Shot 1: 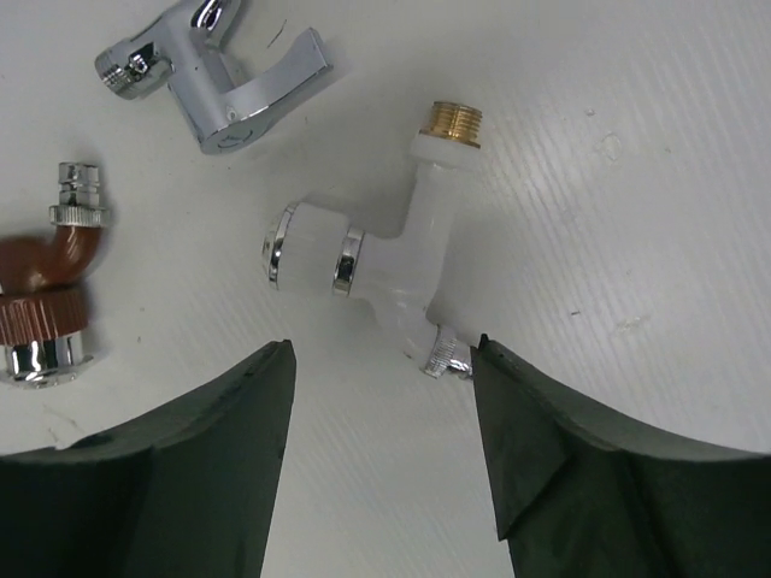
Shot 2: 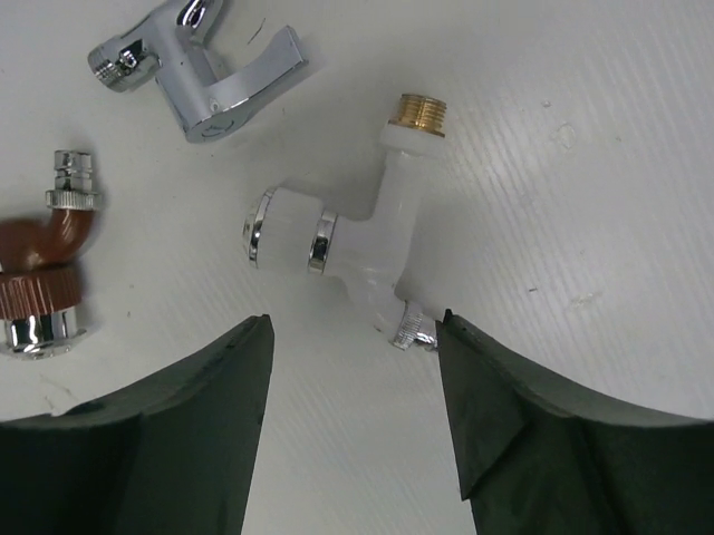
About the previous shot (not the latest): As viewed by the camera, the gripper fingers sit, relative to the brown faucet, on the right.
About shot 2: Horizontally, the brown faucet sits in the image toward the left.
